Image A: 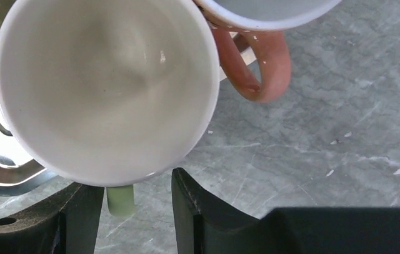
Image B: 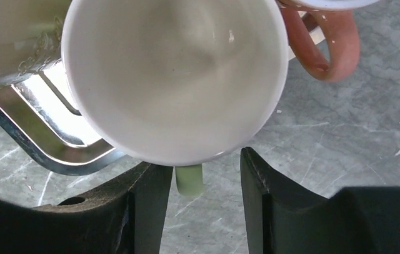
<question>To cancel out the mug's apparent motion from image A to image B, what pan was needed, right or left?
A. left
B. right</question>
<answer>B</answer>
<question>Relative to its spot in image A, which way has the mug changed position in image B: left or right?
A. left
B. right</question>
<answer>B</answer>
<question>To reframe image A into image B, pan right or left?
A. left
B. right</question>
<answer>A</answer>
